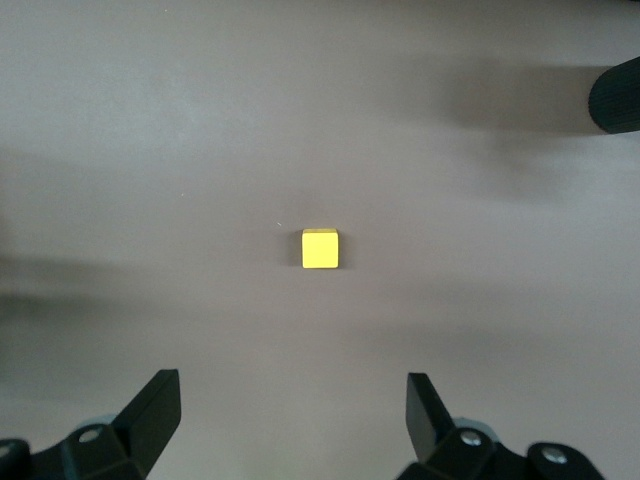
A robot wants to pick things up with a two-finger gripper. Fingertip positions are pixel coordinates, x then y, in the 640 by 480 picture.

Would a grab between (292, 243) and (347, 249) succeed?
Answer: Yes

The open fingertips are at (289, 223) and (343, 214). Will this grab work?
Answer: No

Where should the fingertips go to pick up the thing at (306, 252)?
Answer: [[296, 246], [343, 246]]

